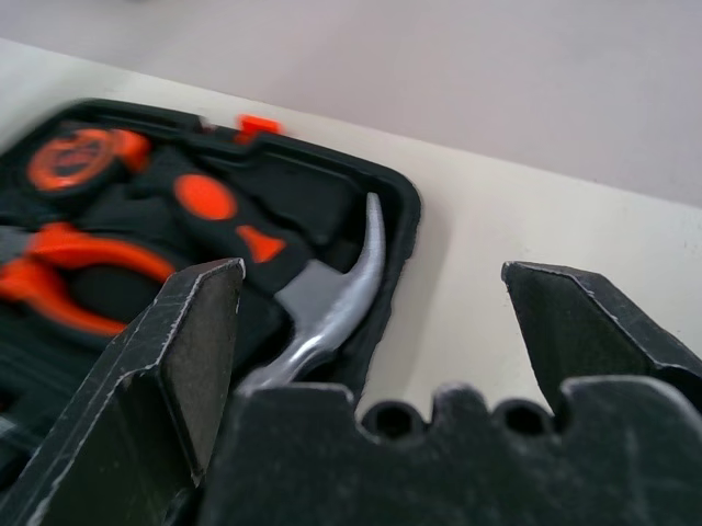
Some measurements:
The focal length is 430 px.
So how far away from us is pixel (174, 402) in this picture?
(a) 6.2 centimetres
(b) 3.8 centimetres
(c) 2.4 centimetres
a

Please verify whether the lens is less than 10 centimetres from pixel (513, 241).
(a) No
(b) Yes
a

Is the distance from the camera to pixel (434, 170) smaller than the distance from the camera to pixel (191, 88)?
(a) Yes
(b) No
a

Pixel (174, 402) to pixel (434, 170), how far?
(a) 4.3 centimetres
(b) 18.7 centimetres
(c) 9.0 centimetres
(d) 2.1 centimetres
b

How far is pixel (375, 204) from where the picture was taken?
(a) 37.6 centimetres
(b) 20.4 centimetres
b

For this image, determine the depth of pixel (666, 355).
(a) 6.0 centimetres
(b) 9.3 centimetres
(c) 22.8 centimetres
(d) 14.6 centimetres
a

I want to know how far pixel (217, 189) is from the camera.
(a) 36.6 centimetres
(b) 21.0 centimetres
b

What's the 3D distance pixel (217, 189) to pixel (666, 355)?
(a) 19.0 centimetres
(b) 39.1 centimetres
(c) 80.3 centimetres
a

